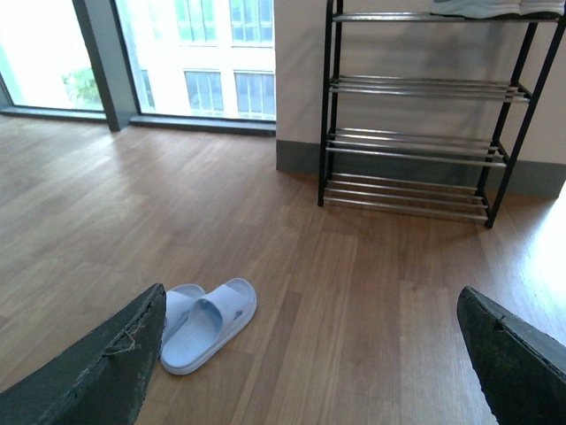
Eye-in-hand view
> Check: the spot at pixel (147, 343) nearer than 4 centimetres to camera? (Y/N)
N.
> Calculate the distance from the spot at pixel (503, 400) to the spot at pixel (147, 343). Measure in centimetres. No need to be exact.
9 centimetres.
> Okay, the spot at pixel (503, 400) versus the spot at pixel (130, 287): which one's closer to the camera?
The spot at pixel (503, 400).
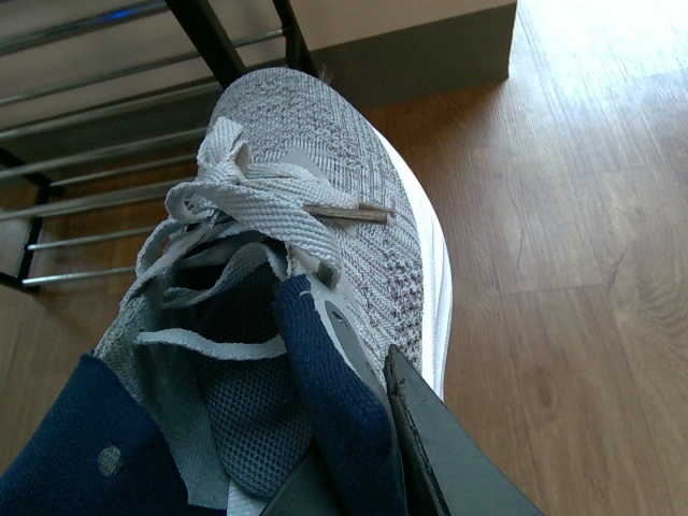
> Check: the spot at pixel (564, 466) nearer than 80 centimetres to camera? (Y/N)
Y.
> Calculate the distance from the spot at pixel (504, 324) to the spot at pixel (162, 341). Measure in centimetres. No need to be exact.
48 centimetres.
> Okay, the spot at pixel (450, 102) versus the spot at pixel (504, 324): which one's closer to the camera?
The spot at pixel (504, 324).
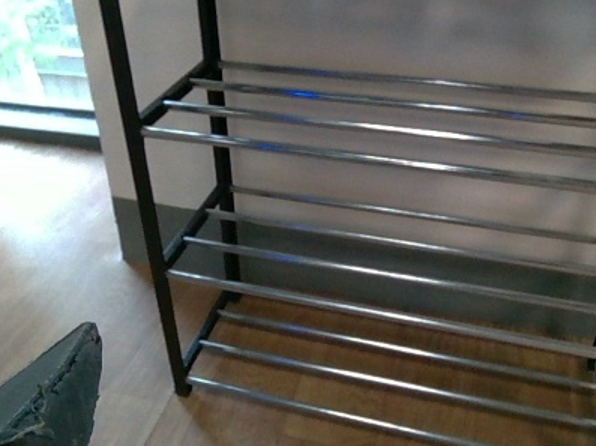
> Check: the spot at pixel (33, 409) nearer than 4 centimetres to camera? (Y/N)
N.
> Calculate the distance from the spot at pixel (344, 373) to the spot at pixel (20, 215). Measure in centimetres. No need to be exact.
80 centimetres.
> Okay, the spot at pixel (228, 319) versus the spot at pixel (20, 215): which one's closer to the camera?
The spot at pixel (228, 319).
